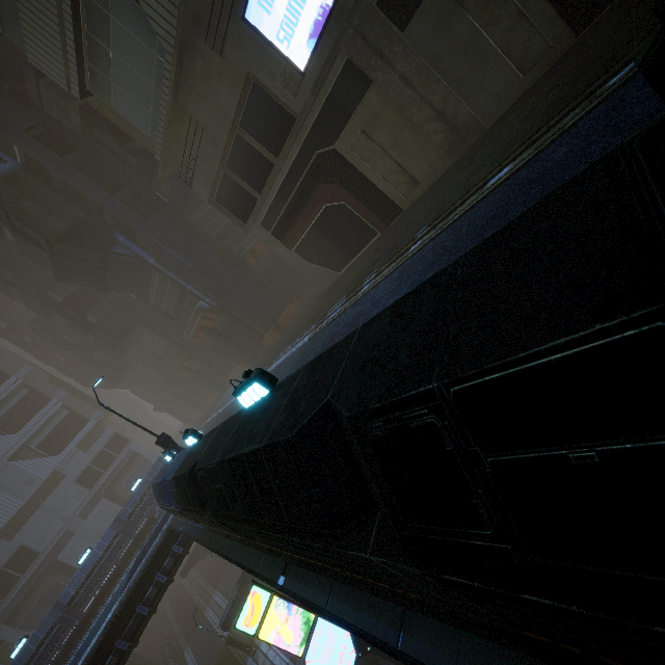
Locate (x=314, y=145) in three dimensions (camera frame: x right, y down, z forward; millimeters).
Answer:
(-846, -8681, 15477)

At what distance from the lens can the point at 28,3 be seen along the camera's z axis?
1557cm

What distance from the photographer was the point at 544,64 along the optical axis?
10.7m

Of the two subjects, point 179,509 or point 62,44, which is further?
point 62,44

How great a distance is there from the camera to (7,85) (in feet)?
76.3

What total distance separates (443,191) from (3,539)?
6210 centimetres

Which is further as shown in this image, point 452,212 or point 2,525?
point 2,525

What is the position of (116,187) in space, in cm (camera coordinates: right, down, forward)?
(-1630, -1096, 2514)

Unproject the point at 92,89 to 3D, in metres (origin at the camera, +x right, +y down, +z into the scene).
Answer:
(-13.24, -13.41, 18.38)

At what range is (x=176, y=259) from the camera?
84.2 feet

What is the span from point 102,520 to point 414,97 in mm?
60607

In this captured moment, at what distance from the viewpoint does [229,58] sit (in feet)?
45.9

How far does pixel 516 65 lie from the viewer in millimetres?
10891

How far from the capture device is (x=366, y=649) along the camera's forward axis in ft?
47.3

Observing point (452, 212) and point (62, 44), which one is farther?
point (62, 44)

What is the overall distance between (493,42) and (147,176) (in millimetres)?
23670

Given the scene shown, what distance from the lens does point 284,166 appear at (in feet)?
54.8

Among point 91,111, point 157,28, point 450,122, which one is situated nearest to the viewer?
point 450,122

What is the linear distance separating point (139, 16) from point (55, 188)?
16.5m

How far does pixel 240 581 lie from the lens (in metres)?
23.0

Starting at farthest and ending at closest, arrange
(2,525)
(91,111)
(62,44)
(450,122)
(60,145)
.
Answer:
1. (2,525)
2. (60,145)
3. (91,111)
4. (62,44)
5. (450,122)

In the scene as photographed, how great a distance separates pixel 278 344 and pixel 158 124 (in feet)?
49.1

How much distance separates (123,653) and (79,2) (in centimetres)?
3006
